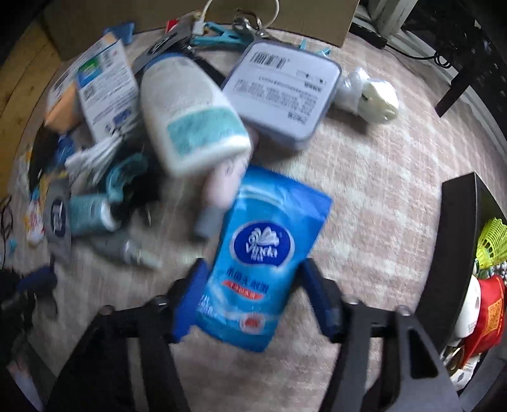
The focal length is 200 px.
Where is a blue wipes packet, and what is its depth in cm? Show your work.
Location: (275, 219)
Endpoints: (220, 243), (293, 276)
Size in the image = √((293 − 220)² + (276 − 243)²) = 80 px
True size ≈ 5.6 cm
Depth = focal length × true size / size in the image = 200 × 5.6 / 80 = 14.0 cm
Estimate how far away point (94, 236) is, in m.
0.131
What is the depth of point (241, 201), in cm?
13.0
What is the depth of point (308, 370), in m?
0.134
